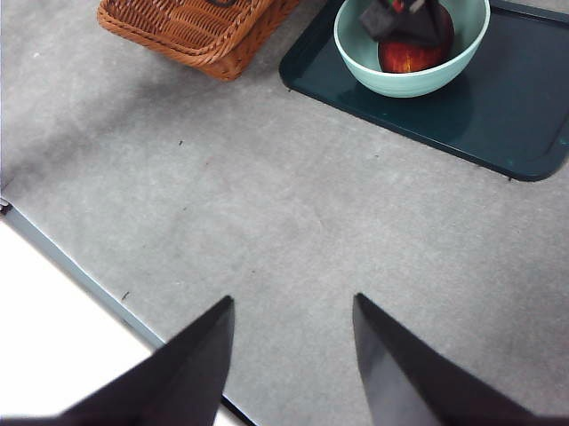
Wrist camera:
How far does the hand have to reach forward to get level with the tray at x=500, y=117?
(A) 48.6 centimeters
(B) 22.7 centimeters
(B)
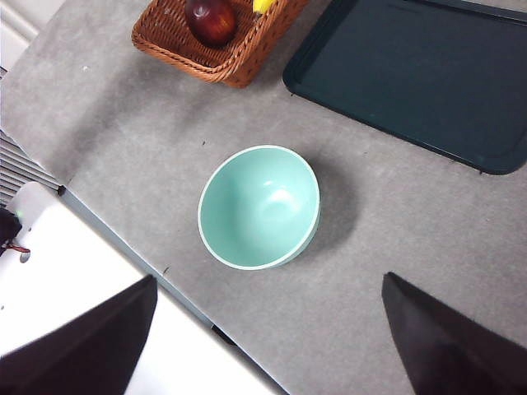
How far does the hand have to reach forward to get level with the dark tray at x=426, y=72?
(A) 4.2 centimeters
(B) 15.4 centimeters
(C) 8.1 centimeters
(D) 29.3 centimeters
(D)
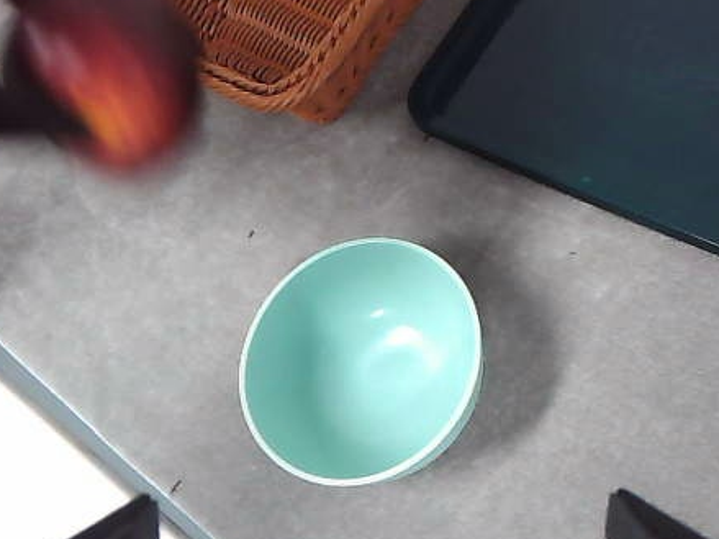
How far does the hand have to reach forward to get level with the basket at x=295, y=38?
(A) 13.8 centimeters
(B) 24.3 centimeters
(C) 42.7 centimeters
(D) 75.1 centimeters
(C)
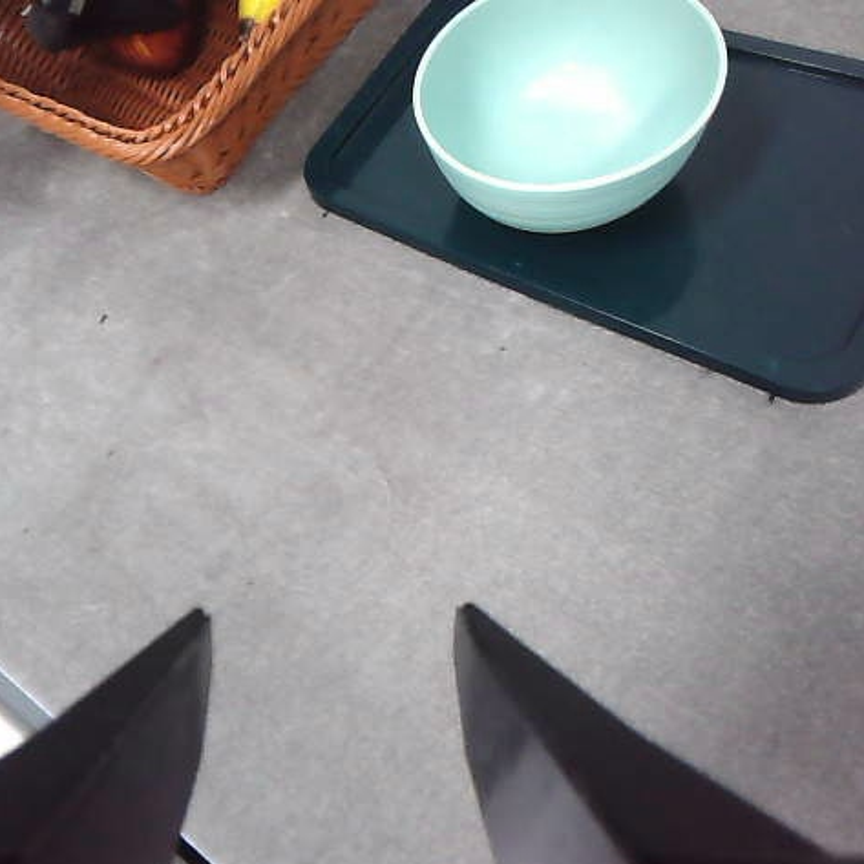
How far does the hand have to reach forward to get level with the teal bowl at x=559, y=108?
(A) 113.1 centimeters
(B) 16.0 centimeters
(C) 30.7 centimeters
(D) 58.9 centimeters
(C)
